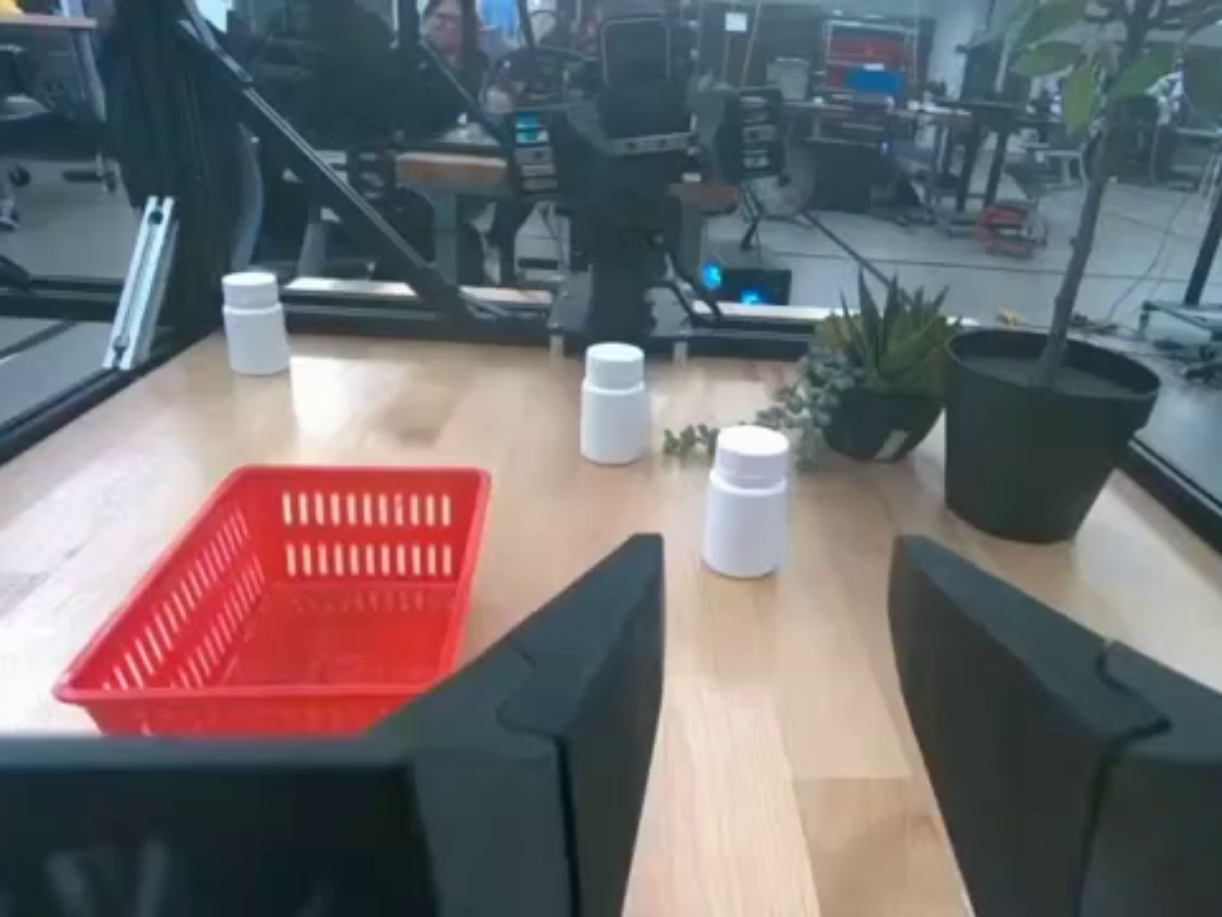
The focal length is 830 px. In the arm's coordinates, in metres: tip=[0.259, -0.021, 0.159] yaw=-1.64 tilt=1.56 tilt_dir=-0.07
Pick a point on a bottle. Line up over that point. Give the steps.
Bottle: at (747, 500)
Where the gripper would land: below the image
Offset right in the image ≈ 0.022 m
Offset up in the image ≈ 0.276 m
Image right, in the arm's axes = (cos(yaw), sin(yaw)) = (cos(-1.64), sin(-1.64)) = (-0.069, -0.998)
Image up, in the arm's axes = (-sin(yaw), cos(yaw)) = (0.998, -0.069)
Move = offset right × image right + offset up × image up = 0.022 × (-0.069, -0.998) + 0.276 × (0.998, -0.069) = (0.274, -0.041) m
Goal = tip + move = (0.259, -0.021) + (0.274, -0.041) = (0.533, -0.062) m
Distance to move = √(0.274² + (-0.041)²) = 0.277 m
Lined up already (within 0.02 m)? 0.277 ≥ 0.02, so no
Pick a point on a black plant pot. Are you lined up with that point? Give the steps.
Black plant pot: at (1045, 431)
Where the gripper would land: below the image
Offset right in the image ≈ 0.183 m
Offset up in the image ≈ 0.326 m
Image right, in the arm's axes = (cos(yaw), sin(yaw)) = (cos(-1.64), sin(-1.64)) = (-0.069, -0.998)
Image up, in the arm's axes = (-sin(yaw), cos(yaw)) = (0.998, -0.069)
Move = offset right × image right + offset up × image up = 0.183 × (-0.069, -0.998) + 0.326 × (0.998, -0.069) = (0.313, -0.205) m
Goal = tip + move = (0.259, -0.021) + (0.313, -0.205) = (0.572, -0.226) m
Distance to move = √(0.313² + (-0.205)²) = 0.374 m
Lined up (within 0.02 m)? 0.374 ≥ 0.02, so no
